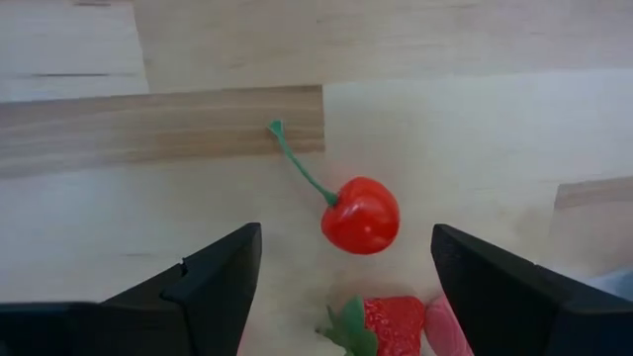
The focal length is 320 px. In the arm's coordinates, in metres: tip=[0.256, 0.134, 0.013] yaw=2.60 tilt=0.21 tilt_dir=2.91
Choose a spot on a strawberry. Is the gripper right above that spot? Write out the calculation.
Strawberry: pixel (379, 322)
Going straight down, the gripper lands at: (348, 236)
Offset right in the image ≈ 0.012 m
Offset up in the image ≈ -0.036 m
Image right, in the arm's axes = (cos(yaw), sin(yaw)) = (cos(2.60), sin(2.60)) = (-0.857, 0.516)
Image up, in the arm's axes = (-sin(yaw), cos(yaw)) = (-0.516, -0.857)
Move = offset right · image right + offset up · image up = 0.012 · (-0.857, 0.516) + (-0.036) · (-0.516, -0.857) = (0.008, 0.037) m
New position = tip + move = (0.256, 0.134) + (0.008, 0.037) = (0.264, 0.171) m
Distance to move = √(0.008² + 0.037²) = 0.038 m
Lined up (within 0.02 m)? 0.038 ≥ 0.02, so no
